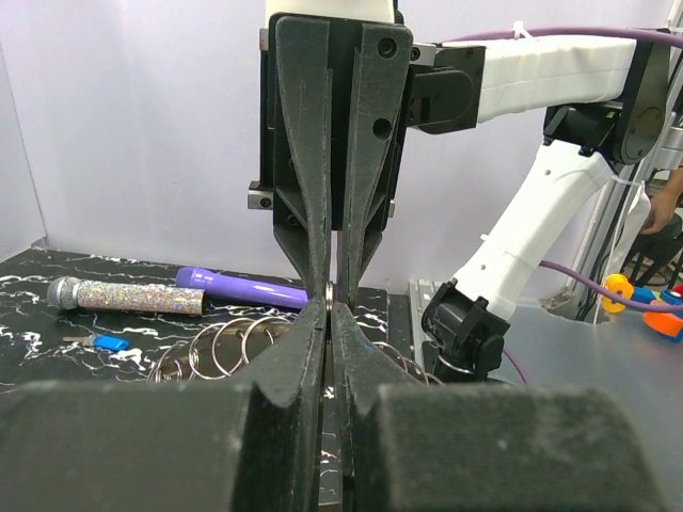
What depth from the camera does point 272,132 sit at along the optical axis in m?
0.19

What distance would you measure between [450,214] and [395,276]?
15.6 cm

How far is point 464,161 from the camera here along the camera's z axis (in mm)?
686

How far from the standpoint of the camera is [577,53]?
13.69 inches

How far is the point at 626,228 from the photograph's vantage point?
683mm

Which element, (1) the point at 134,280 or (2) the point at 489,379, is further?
(1) the point at 134,280

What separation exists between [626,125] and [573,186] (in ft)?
0.23

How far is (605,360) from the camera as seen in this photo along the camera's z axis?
0.63m

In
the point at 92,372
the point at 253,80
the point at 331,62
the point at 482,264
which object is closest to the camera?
the point at 331,62

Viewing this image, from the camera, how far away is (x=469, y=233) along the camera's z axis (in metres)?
0.74

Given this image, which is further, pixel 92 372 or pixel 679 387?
pixel 679 387

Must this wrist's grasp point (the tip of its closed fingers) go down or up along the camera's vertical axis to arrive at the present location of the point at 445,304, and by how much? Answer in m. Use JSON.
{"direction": "down", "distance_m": 0.033}

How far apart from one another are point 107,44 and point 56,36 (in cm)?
9.2

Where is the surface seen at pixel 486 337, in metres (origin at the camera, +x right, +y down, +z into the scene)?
(0.165, 0.085, 0.452)

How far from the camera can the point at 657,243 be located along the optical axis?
1549 mm

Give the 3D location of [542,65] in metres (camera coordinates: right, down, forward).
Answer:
(0.169, -0.157, 0.335)

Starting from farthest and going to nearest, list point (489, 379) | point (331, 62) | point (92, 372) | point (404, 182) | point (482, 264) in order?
point (404, 182)
point (489, 379)
point (92, 372)
point (482, 264)
point (331, 62)

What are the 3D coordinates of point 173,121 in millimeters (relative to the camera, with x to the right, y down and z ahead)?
(-272, -235, 706)

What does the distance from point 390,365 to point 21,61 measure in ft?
2.95

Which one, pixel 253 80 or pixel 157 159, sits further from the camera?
pixel 157 159

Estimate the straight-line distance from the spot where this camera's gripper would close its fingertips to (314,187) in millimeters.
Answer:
49

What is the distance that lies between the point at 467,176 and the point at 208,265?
0.51 metres

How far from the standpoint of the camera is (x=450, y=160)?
68.8 cm

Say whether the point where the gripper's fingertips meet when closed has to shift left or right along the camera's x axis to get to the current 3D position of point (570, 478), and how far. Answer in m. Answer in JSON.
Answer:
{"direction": "right", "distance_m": 0.019}

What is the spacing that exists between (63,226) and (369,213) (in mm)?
872

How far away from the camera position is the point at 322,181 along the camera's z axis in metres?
0.17

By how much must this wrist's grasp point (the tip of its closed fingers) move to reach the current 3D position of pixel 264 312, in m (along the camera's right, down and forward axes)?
(-0.110, 0.066, 0.525)
